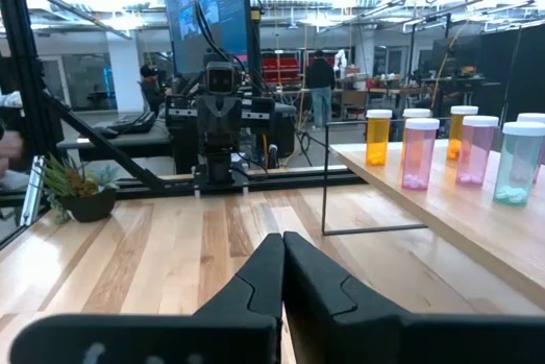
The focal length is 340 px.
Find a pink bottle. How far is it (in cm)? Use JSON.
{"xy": [480, 125], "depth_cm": 29.1}
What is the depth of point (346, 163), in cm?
43.0
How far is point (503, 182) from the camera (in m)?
0.269
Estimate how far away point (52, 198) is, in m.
0.625
